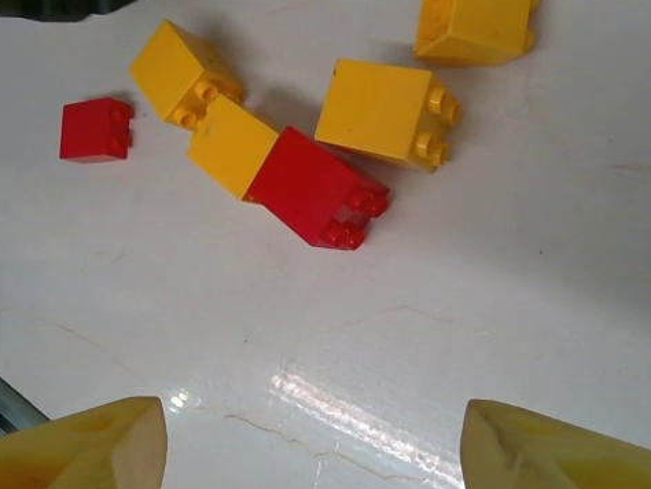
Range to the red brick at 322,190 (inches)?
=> 7.9 inches.
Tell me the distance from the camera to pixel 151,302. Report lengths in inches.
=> 11.0 inches.
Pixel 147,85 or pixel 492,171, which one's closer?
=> Pixel 492,171.
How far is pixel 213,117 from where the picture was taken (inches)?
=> 8.9 inches.
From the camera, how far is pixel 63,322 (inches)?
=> 12.3 inches.
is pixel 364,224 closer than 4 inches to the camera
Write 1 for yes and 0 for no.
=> 0
